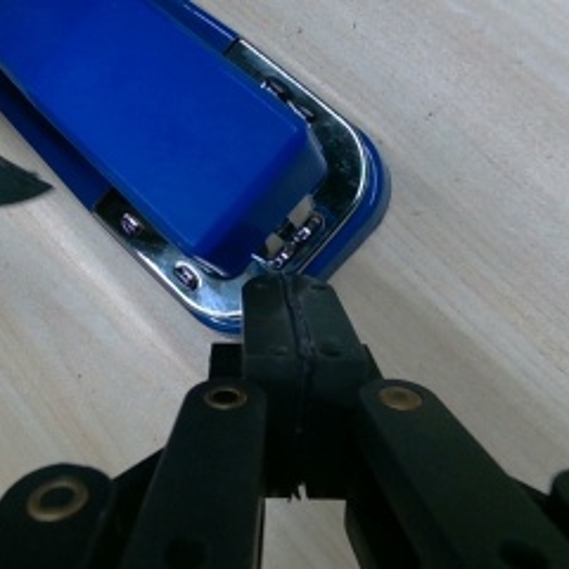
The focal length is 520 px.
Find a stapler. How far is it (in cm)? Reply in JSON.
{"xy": [212, 162], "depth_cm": 6.9}
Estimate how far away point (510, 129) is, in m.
0.12
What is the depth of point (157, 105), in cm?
7.2
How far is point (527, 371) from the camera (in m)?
0.11
